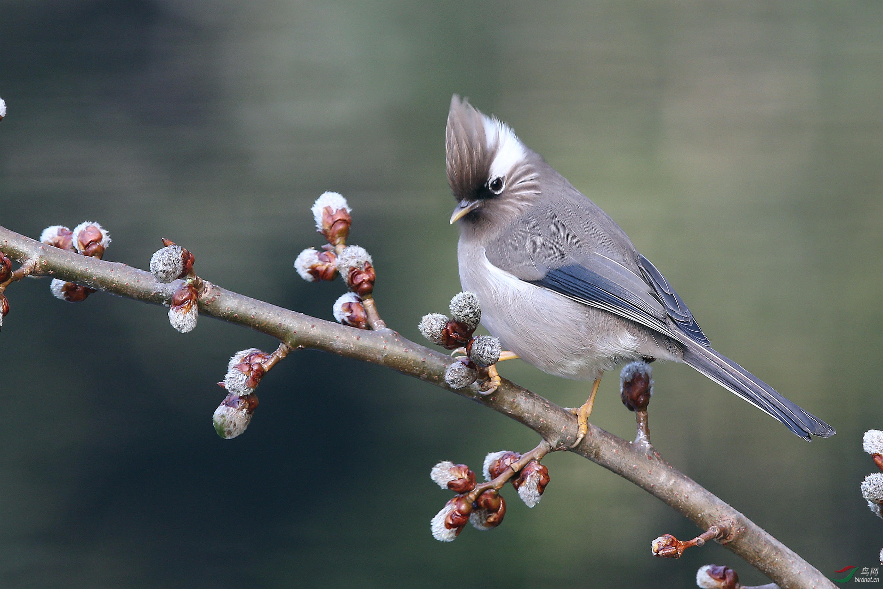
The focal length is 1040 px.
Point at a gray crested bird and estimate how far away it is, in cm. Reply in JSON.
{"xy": [572, 275], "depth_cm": 37.5}
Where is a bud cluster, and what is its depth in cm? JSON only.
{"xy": [340, 263], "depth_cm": 31.9}
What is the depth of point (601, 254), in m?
0.379
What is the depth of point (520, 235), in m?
0.389
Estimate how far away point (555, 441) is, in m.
0.315
